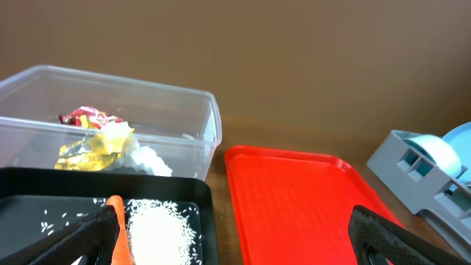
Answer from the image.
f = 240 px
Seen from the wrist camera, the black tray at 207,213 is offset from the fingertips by 1.5 inches left.
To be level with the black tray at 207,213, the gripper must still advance 6.9 inches.
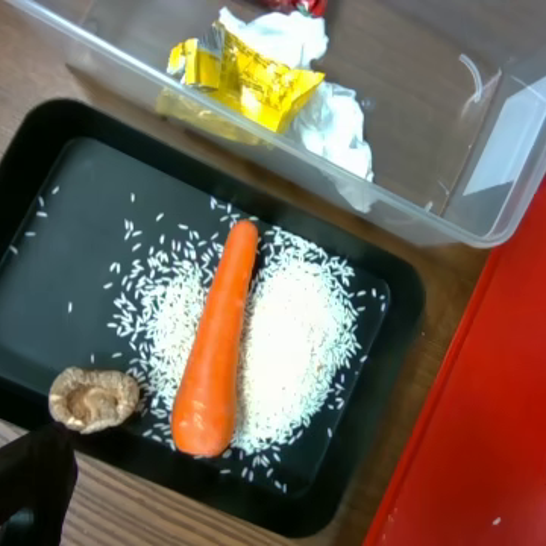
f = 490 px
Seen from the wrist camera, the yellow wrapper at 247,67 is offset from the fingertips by 1.6 inches left.
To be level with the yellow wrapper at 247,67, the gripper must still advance 9.8 inches.
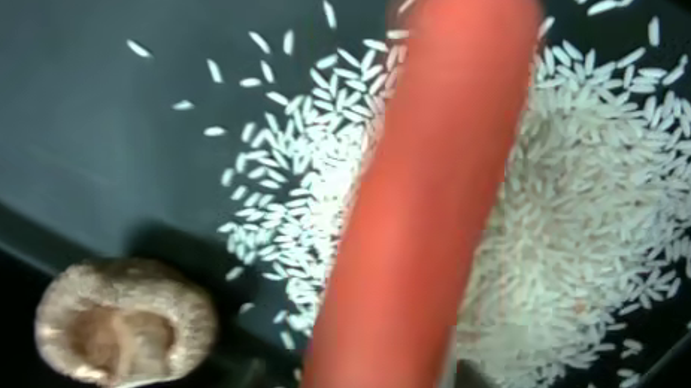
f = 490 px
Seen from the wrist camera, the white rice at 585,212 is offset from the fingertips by 2.5 inches right.
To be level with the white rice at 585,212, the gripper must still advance 2.0 inches.
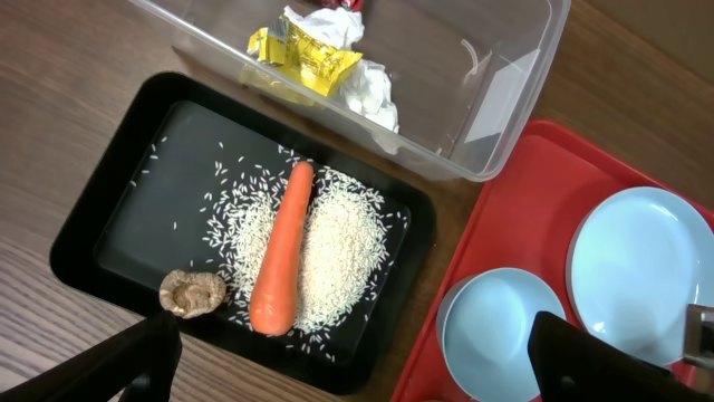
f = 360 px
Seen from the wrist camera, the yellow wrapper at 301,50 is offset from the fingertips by 1.8 inches left.
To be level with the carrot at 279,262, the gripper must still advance 7.0 inches.
